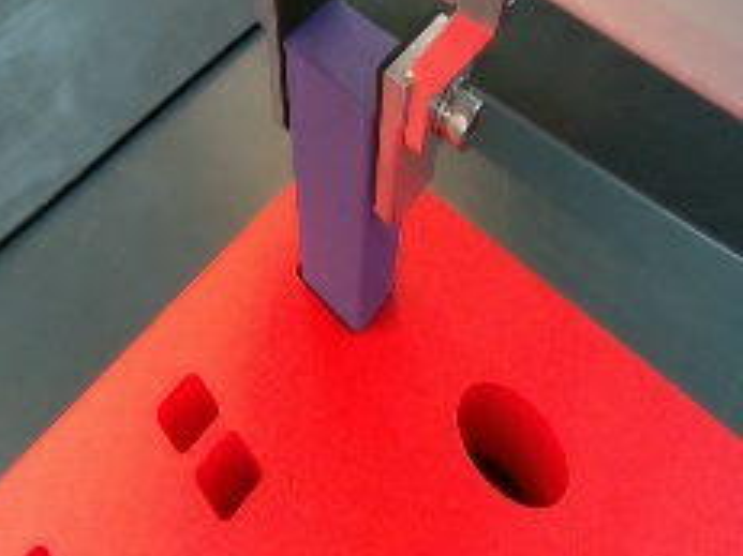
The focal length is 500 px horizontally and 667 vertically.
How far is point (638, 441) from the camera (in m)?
0.156
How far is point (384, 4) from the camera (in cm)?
34.7
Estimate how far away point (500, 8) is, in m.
0.097
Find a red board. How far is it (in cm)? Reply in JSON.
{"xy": [422, 493], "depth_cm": 15.4}
